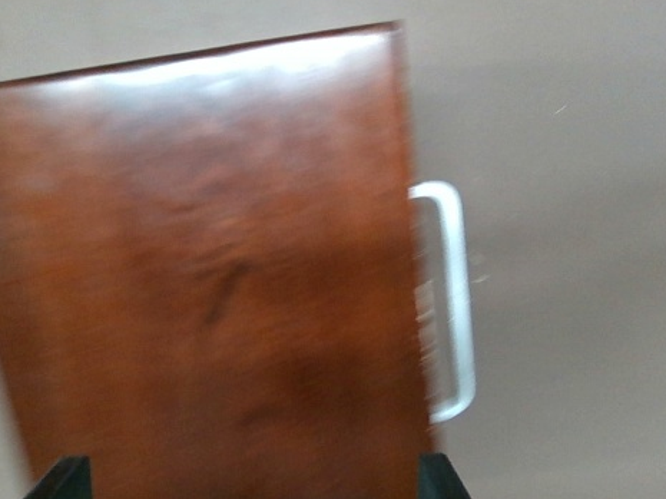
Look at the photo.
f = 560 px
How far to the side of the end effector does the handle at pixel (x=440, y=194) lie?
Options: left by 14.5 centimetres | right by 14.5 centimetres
right by 14.5 centimetres
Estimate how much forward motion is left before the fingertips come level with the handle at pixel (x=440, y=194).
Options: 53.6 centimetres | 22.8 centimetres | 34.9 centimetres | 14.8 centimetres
34.9 centimetres
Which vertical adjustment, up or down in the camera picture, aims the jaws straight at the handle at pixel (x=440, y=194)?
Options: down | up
up
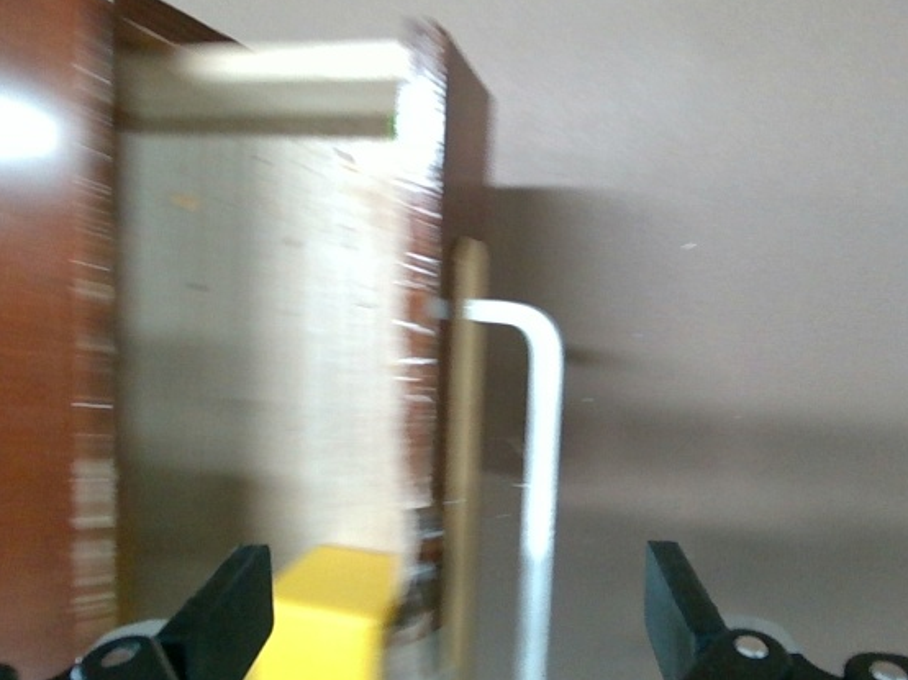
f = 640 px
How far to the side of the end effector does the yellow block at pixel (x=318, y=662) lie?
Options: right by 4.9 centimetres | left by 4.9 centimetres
left by 4.9 centimetres
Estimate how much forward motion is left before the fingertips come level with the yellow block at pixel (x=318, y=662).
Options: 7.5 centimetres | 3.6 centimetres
3.6 centimetres
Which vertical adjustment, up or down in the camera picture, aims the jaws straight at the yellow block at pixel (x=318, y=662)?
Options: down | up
down
